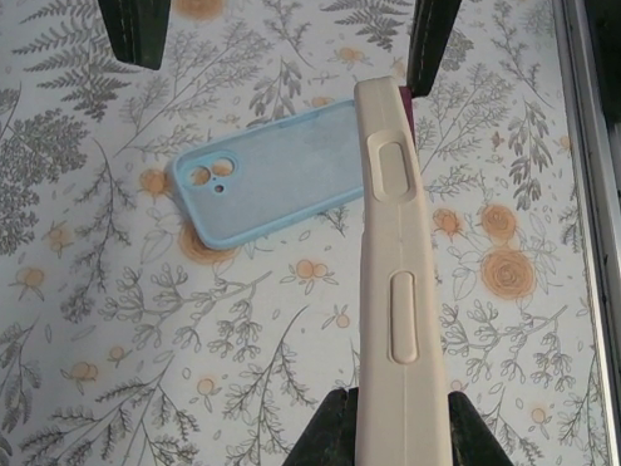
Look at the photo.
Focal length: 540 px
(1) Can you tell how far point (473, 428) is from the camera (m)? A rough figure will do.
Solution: 0.07 m
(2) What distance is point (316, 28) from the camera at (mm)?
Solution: 457 mm
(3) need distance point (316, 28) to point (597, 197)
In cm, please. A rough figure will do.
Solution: 27 cm
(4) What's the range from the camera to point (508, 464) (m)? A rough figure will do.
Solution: 0.06 m
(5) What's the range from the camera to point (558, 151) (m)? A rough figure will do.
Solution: 0.42 m
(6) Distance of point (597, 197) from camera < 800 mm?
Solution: yes
